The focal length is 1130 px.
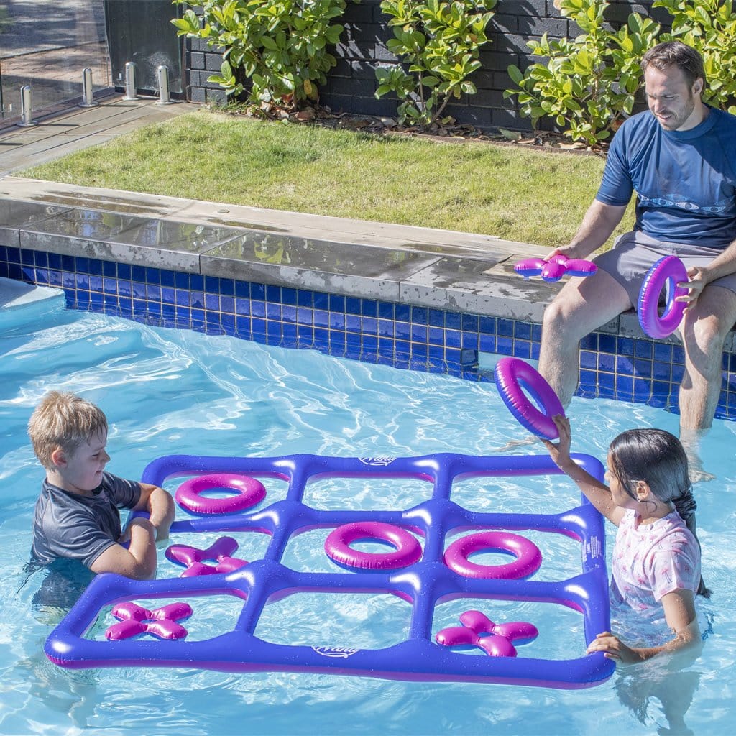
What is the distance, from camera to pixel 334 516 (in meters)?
4.13

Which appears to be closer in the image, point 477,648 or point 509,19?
point 477,648

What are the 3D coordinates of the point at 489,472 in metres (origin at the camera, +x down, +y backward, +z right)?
(0.41, -4.43, 0.48)

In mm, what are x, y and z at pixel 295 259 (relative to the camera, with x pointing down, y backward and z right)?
(-587, -6094, -393)

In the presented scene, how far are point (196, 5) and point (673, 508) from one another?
25.7 ft

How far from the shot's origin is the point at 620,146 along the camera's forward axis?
511 cm

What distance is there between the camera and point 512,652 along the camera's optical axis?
3.40 m

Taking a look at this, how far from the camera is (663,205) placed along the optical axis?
16.7 ft

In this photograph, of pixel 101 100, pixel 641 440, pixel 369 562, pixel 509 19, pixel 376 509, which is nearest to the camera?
pixel 641 440

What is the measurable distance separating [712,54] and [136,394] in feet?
15.3

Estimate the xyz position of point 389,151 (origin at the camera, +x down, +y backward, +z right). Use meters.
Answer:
(-1.64, -8.56, 0.17)

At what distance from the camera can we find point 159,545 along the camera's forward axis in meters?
4.07

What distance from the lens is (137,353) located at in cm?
626

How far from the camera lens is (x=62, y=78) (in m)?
10.4

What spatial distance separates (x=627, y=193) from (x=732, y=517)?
156cm

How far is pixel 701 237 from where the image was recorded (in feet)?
16.5

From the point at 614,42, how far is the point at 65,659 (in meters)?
6.68

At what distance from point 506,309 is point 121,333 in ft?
7.55

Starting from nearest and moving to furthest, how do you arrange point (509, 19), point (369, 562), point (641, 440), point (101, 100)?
point (641, 440) < point (369, 562) < point (509, 19) < point (101, 100)

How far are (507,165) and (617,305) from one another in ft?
10.8

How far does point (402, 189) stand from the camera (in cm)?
766

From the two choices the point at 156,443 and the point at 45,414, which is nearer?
the point at 45,414

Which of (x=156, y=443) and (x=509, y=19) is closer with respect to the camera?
(x=156, y=443)
